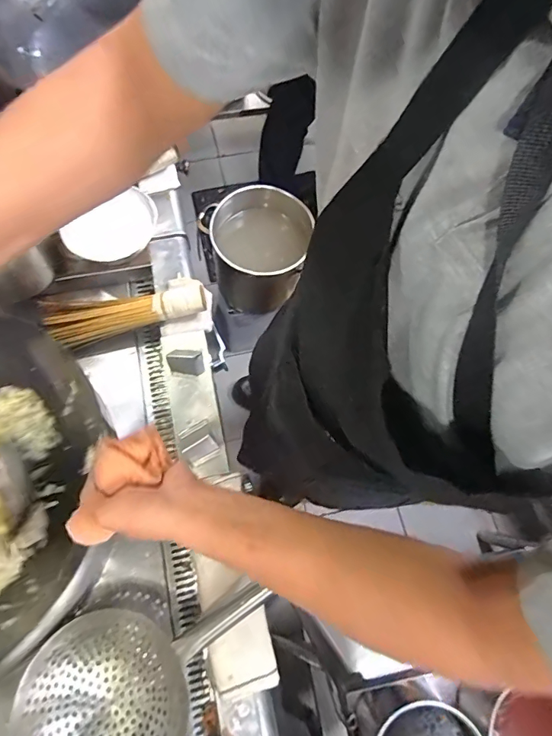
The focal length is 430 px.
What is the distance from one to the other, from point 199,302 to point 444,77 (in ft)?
1.96

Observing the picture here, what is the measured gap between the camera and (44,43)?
32.28 inches

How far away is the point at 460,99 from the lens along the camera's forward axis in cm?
19.0

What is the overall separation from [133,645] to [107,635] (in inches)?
1.74

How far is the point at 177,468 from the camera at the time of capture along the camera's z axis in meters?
0.44

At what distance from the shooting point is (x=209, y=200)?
165.9 centimetres

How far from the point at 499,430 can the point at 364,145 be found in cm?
18.0

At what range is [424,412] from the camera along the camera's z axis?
28.7cm

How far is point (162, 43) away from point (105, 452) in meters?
0.35

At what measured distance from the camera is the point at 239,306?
4.018 feet

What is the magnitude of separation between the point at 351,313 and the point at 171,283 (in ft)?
1.80

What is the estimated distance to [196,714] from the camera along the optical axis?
0.68 m

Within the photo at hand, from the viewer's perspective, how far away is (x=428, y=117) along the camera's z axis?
0.21m

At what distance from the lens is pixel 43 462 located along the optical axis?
600mm

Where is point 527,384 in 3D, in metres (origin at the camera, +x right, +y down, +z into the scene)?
(0.114, 0.006, 0.206)

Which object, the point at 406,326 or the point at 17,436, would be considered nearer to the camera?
the point at 406,326

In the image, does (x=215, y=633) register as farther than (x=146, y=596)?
No

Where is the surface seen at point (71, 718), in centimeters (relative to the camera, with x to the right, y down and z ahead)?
(-28.9, 48.7, 62.5)

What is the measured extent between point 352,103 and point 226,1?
91mm

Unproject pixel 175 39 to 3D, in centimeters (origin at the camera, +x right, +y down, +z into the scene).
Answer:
(-6.2, -20.4, 24.8)

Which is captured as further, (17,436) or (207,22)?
(17,436)

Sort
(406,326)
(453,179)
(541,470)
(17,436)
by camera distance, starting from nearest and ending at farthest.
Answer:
1. (453,179)
2. (541,470)
3. (406,326)
4. (17,436)

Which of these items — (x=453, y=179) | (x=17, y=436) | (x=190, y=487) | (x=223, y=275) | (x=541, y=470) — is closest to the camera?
(x=453, y=179)
